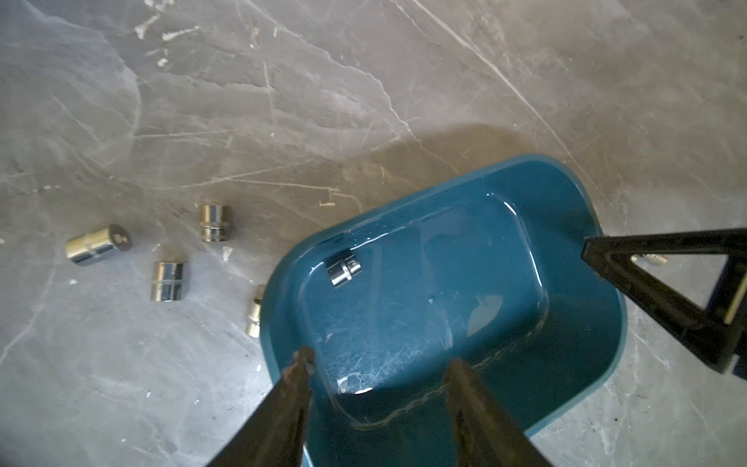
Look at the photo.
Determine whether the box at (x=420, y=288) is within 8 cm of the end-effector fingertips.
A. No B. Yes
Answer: A
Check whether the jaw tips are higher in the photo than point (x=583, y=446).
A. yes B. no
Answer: A
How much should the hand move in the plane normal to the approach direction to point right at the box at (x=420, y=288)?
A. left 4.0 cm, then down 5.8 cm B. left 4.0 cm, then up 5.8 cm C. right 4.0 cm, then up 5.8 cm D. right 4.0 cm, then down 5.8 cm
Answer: D
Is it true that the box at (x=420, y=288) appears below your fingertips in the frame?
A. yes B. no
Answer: B
